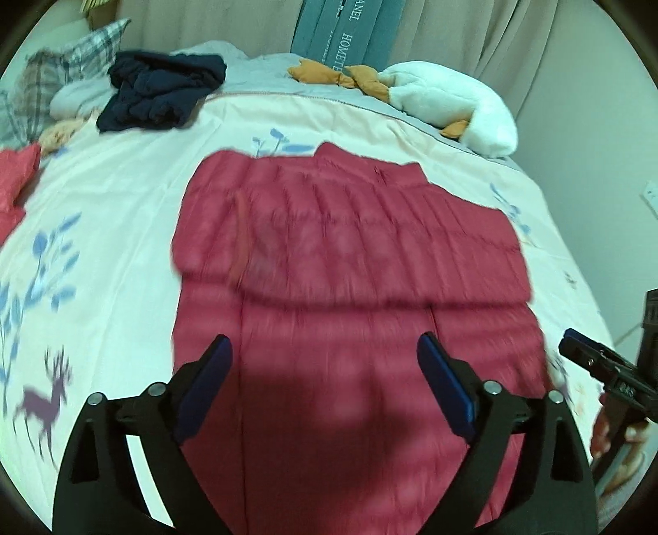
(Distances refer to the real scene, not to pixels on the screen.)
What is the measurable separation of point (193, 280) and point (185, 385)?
0.448ft

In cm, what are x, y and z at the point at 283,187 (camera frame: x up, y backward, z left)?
(7.9, -23.8, 4.2)

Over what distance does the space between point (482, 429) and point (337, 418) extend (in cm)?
11.5

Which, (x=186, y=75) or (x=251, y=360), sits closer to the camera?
(x=251, y=360)

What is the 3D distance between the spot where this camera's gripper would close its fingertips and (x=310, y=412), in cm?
6.3

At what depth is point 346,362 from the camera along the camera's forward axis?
6.79 inches

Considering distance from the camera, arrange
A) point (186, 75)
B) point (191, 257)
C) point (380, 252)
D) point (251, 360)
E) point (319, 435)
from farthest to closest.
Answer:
point (186, 75)
point (380, 252)
point (191, 257)
point (251, 360)
point (319, 435)

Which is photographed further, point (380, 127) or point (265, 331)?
point (380, 127)

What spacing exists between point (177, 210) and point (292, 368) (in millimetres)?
232

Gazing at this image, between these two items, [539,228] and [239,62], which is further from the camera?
[239,62]

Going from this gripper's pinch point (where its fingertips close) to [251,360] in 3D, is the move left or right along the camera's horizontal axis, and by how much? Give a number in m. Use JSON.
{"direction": "left", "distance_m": 0.051}

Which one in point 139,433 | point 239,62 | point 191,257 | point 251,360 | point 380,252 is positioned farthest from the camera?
point 239,62

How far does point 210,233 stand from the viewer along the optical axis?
20.4 centimetres

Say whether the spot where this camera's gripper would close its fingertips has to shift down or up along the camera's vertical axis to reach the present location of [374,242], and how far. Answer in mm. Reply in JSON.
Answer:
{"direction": "up", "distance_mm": 56}

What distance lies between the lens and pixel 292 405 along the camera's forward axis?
146 millimetres

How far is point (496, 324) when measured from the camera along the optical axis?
8.97 inches

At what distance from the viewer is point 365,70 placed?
0.66 m

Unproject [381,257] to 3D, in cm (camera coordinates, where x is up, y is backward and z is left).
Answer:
(0.8, -21.2, -4.8)

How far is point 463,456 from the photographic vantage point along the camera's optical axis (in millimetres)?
124

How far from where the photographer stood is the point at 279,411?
0.14 meters

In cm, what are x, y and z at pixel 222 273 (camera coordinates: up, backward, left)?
(-0.5, -19.2, 8.4)

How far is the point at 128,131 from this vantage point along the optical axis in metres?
0.36

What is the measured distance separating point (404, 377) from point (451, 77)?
79.3 centimetres

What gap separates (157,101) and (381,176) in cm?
45.5

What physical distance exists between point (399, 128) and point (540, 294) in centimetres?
45.6

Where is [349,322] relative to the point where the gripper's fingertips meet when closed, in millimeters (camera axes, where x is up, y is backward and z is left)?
(-9, -64, -19)

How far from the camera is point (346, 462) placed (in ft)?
0.41
